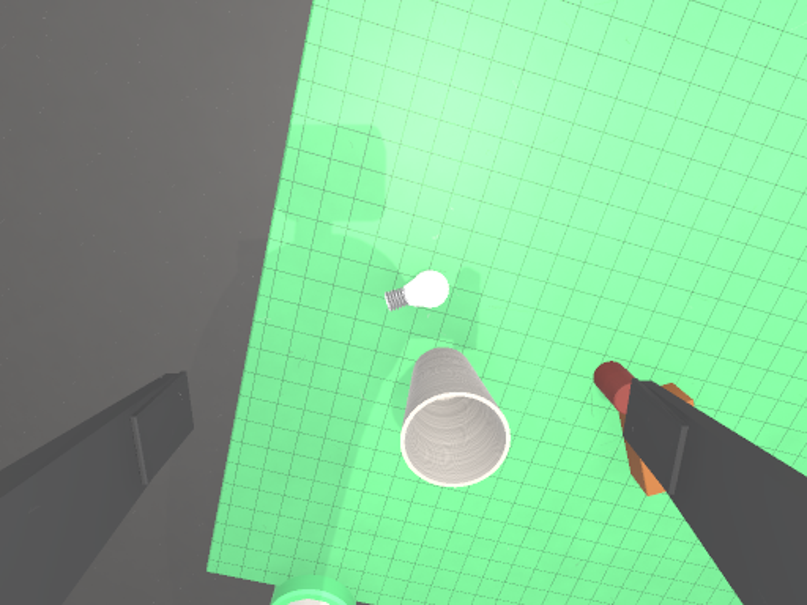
End effector frame, image vertical: up or down toward the spot at pixel (754, 84)?
up
To grab the cylinder, do I steer left or right?
right
which way to nudge the arm for the cup, left or right
right
From the TCP, which is closer: the spot at pixel (711, 181) or the bulb?
bulb
The spot at pixel (519, 133) is on the left or the right of the end effector?
right
Approach-axis distance from fingertips to the spot at pixel (754, 84), please. I need it in centimetres.
27.5
Give me the side offset to the spot at pixel (754, 84), measured from the fingertips. I need it in centimetres.
right by 25.3
